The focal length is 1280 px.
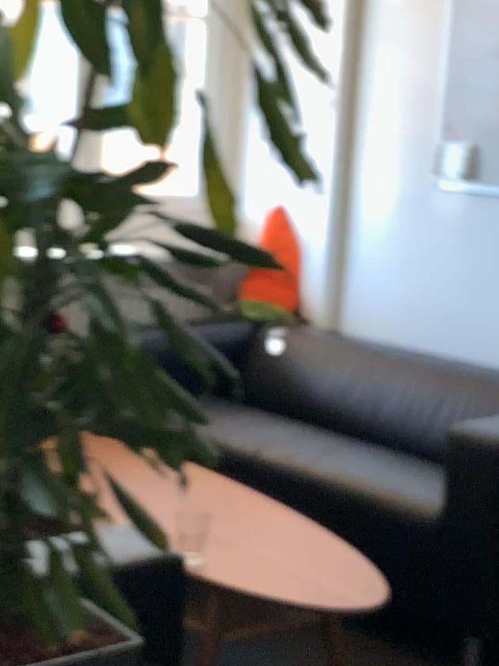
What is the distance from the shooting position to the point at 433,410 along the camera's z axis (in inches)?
149

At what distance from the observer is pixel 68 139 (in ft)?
5.67

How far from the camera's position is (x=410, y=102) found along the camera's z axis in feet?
15.1

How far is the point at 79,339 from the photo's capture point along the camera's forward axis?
1.45 metres

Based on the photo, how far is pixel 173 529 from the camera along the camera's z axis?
9.63 feet

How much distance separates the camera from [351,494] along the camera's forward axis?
3.62 m

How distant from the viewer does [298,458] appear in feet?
12.4

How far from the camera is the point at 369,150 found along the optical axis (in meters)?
4.81

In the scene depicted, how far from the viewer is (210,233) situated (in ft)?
5.15
